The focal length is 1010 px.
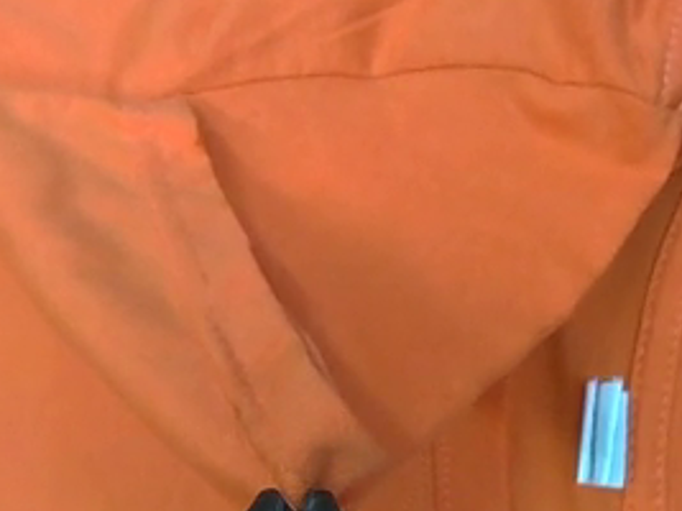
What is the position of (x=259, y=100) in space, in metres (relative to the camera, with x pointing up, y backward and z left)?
(0.041, -0.276, 0.022)

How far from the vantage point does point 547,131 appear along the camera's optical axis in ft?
0.86

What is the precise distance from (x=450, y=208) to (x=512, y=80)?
0.04 metres

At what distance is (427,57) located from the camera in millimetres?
268

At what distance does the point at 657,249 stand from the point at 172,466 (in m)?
0.14

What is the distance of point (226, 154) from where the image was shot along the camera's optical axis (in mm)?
273

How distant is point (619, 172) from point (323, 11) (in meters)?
0.09

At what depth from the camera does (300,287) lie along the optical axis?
0.26 meters

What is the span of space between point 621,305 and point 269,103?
108mm

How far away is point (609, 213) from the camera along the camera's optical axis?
0.26m

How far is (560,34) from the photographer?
26.0cm

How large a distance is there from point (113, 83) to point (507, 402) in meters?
0.14

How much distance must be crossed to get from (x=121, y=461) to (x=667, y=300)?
0.16m

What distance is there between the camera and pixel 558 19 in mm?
261

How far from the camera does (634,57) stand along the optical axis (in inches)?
10.05

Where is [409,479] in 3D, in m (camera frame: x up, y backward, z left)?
(-0.060, -0.266, -0.019)

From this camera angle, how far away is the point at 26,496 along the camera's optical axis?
28.5cm

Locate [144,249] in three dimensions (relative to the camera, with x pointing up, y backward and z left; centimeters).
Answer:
(0.1, -25.4, 4.9)
